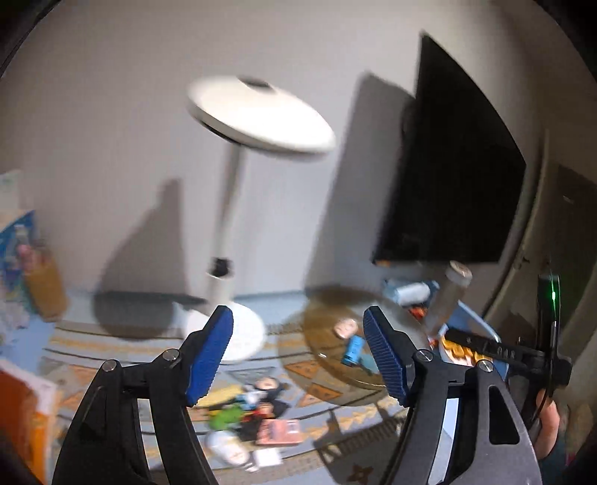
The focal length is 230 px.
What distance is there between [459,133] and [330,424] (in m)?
0.644

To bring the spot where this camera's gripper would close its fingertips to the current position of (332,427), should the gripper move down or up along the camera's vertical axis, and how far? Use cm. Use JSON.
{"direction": "down", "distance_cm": 23.8}

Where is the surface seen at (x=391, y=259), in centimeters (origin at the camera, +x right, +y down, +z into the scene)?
(21.2, 2.4, 47.5)

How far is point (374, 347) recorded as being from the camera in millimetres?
97

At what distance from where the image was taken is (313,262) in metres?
0.540

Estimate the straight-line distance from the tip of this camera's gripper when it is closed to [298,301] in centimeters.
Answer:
42.9

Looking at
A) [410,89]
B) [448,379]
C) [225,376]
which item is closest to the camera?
[448,379]

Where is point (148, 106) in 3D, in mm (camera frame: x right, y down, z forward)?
(-251, -242, 275)

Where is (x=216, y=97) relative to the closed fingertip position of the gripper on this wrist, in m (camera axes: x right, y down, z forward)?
(-0.078, -0.183, 0.050)

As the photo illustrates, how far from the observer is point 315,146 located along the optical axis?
20.2 cm

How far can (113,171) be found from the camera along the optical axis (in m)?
0.298

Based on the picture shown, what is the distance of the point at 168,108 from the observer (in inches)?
11.48

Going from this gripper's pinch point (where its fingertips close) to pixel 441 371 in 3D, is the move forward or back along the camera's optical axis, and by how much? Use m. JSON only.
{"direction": "back", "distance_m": 0.069}

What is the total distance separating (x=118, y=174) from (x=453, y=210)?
75.5cm

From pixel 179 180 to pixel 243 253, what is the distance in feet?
0.646

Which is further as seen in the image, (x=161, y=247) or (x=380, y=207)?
(x=380, y=207)

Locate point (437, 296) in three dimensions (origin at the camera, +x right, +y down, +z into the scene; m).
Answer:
(0.358, 0.121, 0.489)

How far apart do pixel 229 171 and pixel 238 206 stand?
109 mm

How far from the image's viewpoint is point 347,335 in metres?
0.467

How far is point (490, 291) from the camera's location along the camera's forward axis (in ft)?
4.344

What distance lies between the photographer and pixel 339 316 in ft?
1.648

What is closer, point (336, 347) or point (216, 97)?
point (216, 97)

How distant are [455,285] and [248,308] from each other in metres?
0.481

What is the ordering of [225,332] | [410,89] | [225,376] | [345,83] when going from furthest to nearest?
[410,89]
[345,83]
[225,376]
[225,332]

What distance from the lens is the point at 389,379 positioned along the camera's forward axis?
7.6cm

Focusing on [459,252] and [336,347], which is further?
[459,252]

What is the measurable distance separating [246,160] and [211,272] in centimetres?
21.0
